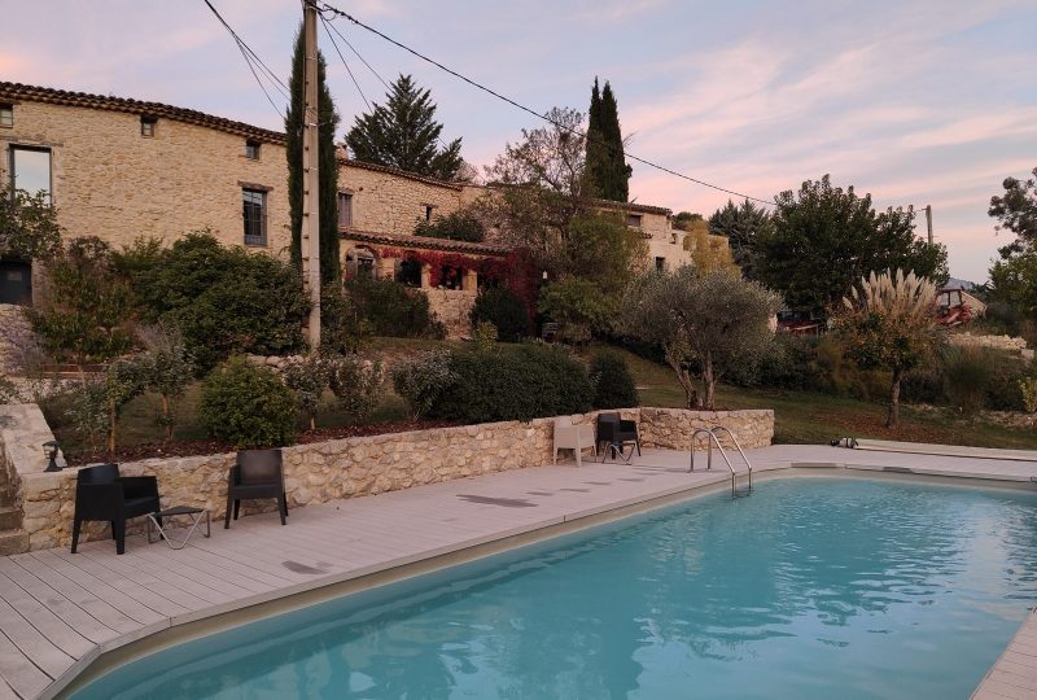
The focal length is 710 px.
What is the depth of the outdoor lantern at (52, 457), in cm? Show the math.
Edge pixels: (50, 440), (53, 471)
Actual size ≈ 30.9 cm
Size in pixels = √((53 - 50)² + (471 - 440)²) = 31 px
Distance = focal length · actual size / size in pixels = 710 · 30.9 / 31 = 707.7 cm
